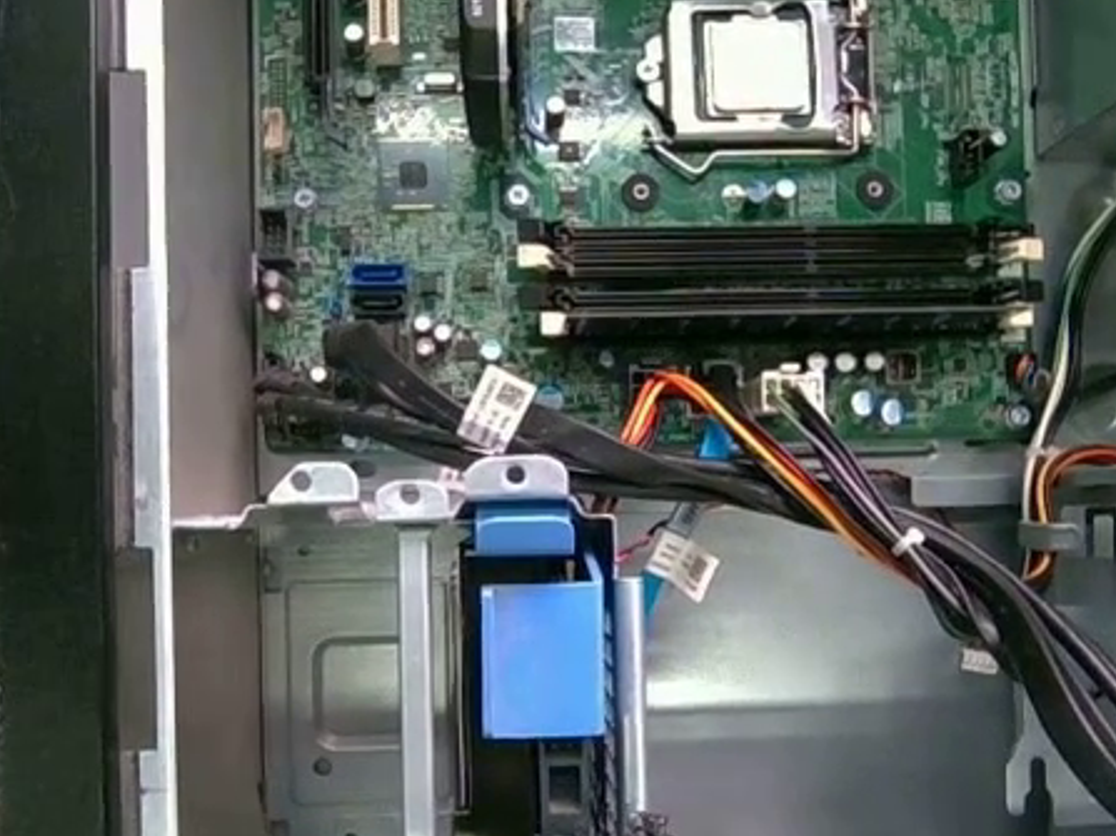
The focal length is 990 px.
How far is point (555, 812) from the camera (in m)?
0.17
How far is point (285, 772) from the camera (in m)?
0.32
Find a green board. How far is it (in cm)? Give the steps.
Pixel: (947, 41)
Edges: (260, 165), (1022, 165)
Size in pixels = 1022 - 260 = 762 px
Real size ≈ 24.3 cm
Depth = focal length · real size / size in pixels = 990 · 24.3 / 762 = 31.6 cm
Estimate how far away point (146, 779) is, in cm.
15.4
